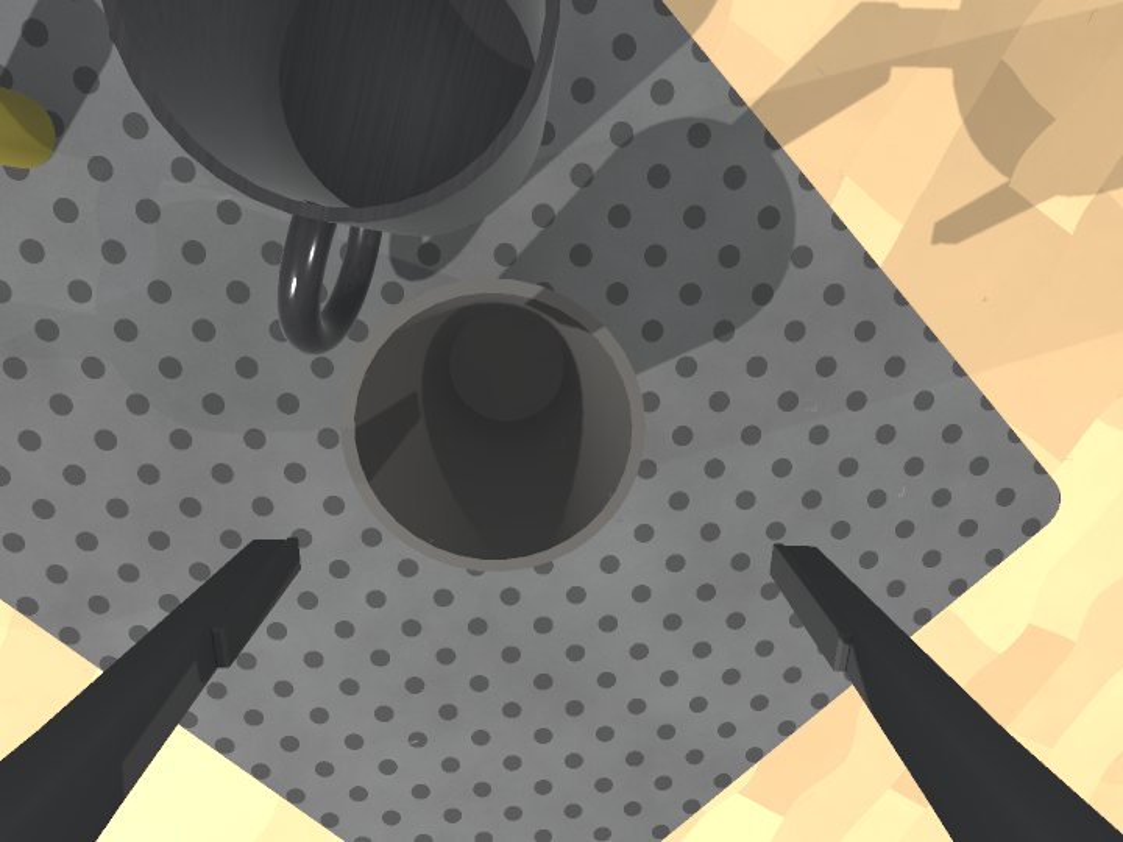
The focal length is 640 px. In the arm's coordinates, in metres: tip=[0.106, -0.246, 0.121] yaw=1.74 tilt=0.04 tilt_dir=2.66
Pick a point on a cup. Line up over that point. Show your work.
Cup: at (492, 424)
Where the gripper would land: (532, 403)
Offset right in the picture ≈ -0.014 m
Offset up in the picture ≈ -0.007 m
Picture right, in the arm's axes = (cos(yaw), sin(yaw)) = (cos(1.74), sin(1.74)) = (-0.168, 0.986)
Picture up, in the arm's axes = (-sin(yaw), cos(yaw)) = (-0.986, -0.168)
Move = offset right × picture right + offset up × picture up = -0.014 × (-0.168, 0.986) + (-0.007) × (-0.986, -0.168) = (0.009, -0.013) m
New position = tip + move = (0.106, -0.246) + (0.009, -0.013) = (0.115, -0.259) m
Length of the move = √(0.009² + (-0.013)²) = 0.016 m
Lined up before the move (within 0.02 m)? 0.016 < 0.02, so yes
